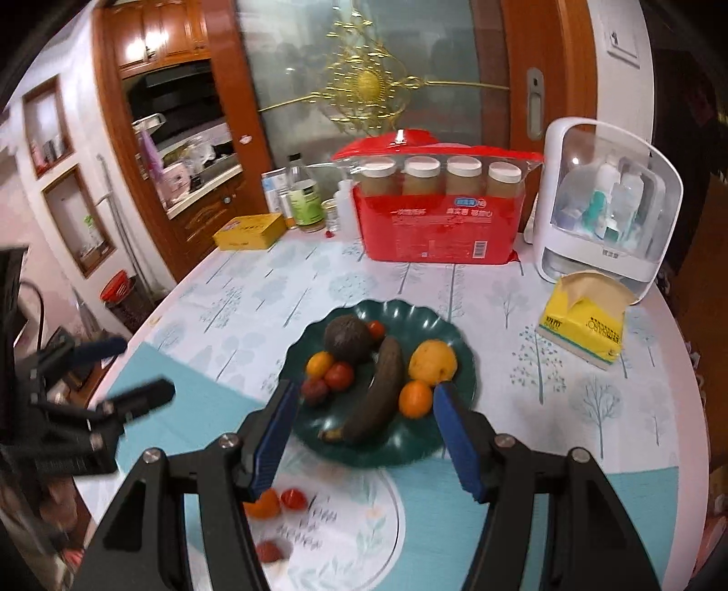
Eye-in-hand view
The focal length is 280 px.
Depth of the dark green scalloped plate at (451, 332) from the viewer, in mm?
351 mm
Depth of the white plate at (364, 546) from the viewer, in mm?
203 mm
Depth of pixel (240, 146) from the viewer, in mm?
618 mm
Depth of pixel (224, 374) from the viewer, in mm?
377 mm
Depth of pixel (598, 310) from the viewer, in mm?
281 mm
